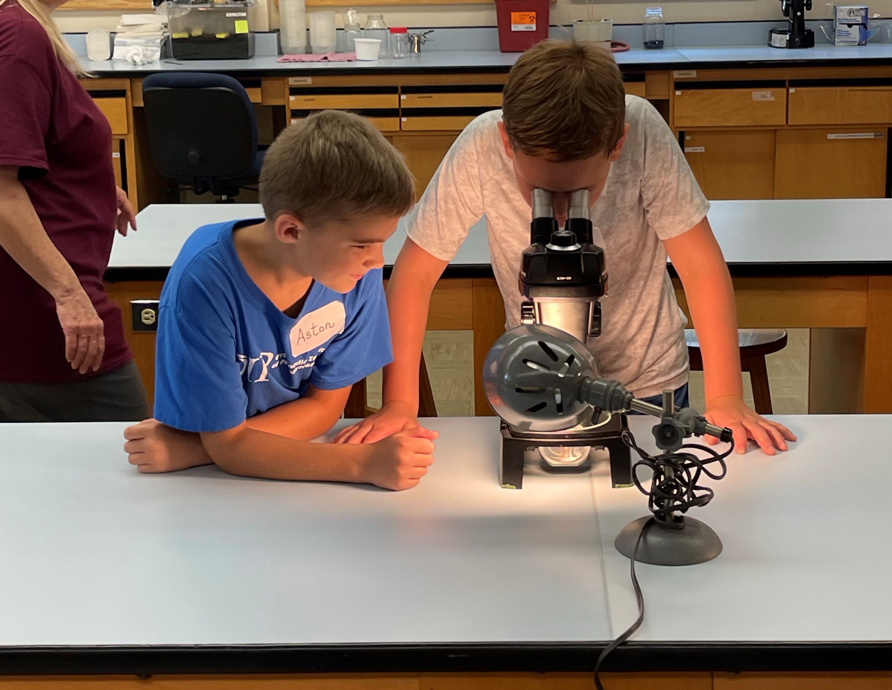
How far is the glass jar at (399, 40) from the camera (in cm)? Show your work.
Opposite edges: (398, 27), (399, 58)
Physical span ≈ 15.7 cm
Apparent span = √((399 − 398)² + (58 − 27)²) = 31 px
Focal length ≈ 1040 px
Distance = focal length × physical span / apparent span = 1040 × 15.7 / 31 = 526.7 cm
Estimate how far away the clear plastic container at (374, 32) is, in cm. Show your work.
Opposite edges: (380, 13), (380, 57)
Physical span ≈ 22.4 cm
Apparent span = 57 − 13 = 44 px
Distance = focal length × physical span / apparent span = 1040 × 22.4 / 44 = 529.5 cm
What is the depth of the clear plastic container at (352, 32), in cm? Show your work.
Opposite edges: (353, 8), (352, 51)
Physical span ≈ 22.3 cm
Apparent span = √((353 − 352)² + (51 − 8)²) = 43 px
Distance = focal length × physical span / apparent span = 1040 × 22.3 / 43 = 539.3 cm
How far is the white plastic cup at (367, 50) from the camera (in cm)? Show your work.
Opposite edges: (354, 41), (381, 41)
Physical span ≈ 13.3 cm
Apparent span = 381 − 354 = 27 px
Distance = focal length × physical span / apparent span = 1040 × 13.3 / 27 = 512.3 cm
